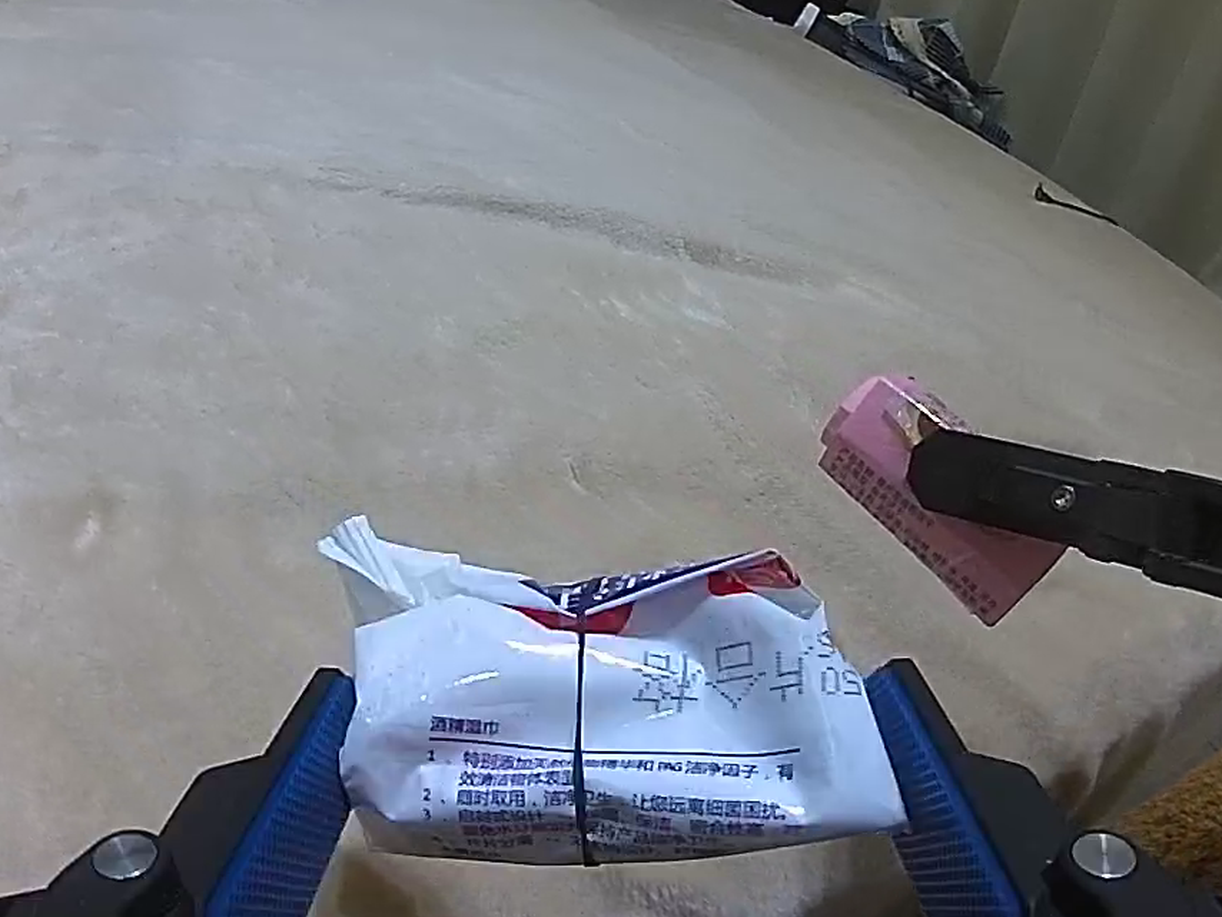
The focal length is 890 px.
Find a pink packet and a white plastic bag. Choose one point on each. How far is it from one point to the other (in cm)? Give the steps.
Pink packet: pixel (992, 568), depth ≈ 19.7 cm
White plastic bag: pixel (714, 704), depth ≈ 10.6 cm
Offset in the image plane ≈ 7.7 cm
Depth offset = 19.7 − 10.6 = 9.1 cm
Distance = √(offset in the image plane² + depth offset²) = √(7.7² + 9.1²) = 11.9 cm
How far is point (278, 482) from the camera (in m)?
0.247
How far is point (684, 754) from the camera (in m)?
0.104
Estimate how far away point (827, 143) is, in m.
0.735
